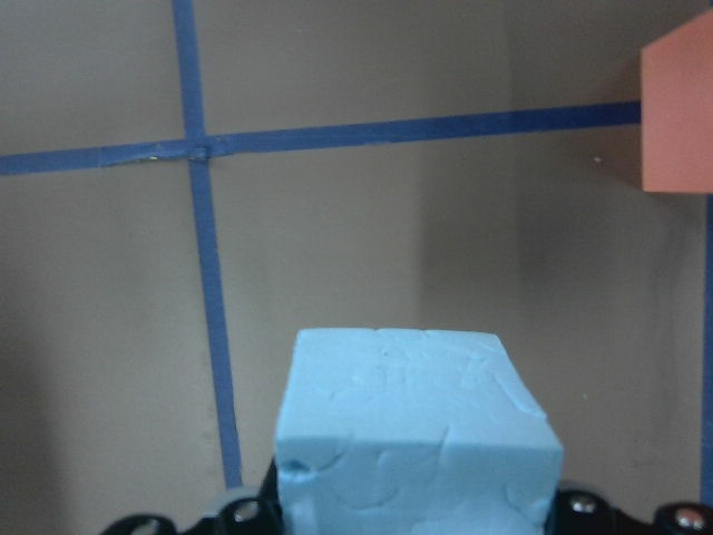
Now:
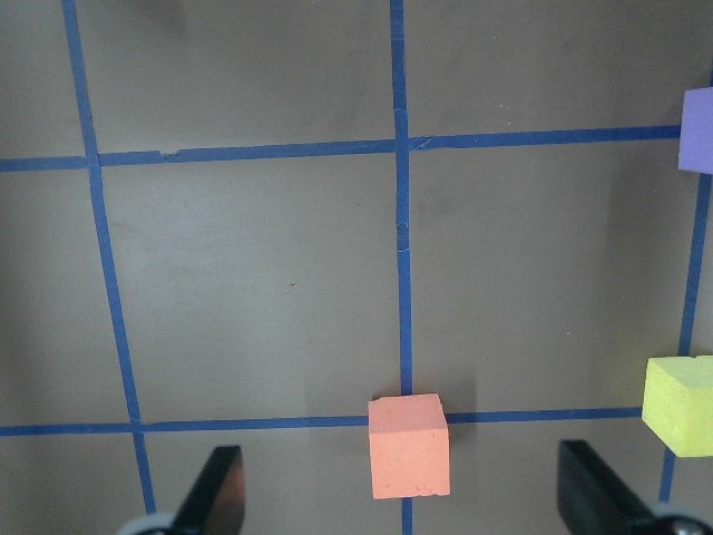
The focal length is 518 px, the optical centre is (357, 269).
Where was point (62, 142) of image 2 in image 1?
out of view
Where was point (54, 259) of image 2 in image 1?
out of view
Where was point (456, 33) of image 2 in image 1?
out of view
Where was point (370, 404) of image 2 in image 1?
out of view
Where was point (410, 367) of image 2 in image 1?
out of view
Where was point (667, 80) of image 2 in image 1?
out of view
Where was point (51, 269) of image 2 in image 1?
out of view
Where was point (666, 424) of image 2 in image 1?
out of view
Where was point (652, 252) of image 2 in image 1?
out of view
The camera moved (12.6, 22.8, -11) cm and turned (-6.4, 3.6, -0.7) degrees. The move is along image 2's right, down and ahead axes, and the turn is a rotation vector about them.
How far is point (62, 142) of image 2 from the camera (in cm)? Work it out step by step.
In image 1: out of view, so can't triangulate
Depth ≈ 40.6 cm
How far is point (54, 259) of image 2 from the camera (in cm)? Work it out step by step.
In image 1: out of view, so can't triangulate
Depth ≈ 43.0 cm
